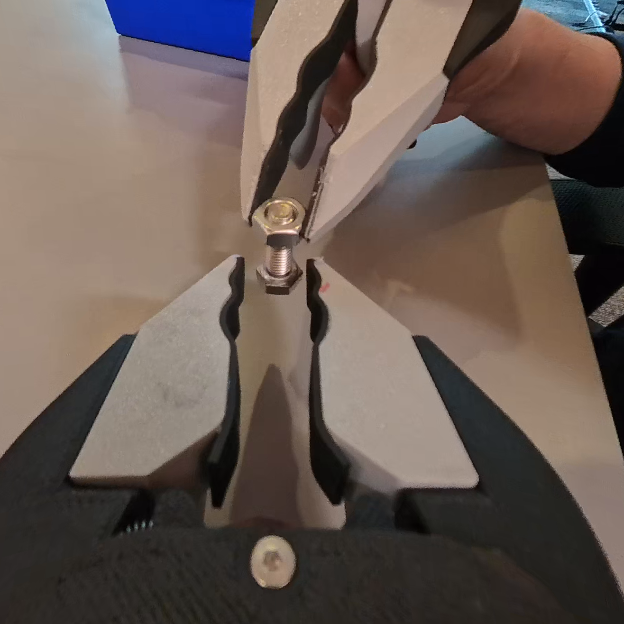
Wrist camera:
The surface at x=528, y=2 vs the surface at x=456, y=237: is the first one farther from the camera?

Yep.

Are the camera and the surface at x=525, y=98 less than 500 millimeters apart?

Yep.

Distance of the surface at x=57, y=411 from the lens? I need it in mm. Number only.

71

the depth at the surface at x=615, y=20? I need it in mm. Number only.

2354

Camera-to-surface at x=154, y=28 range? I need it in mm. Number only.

338

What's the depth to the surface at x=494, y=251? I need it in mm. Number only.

247

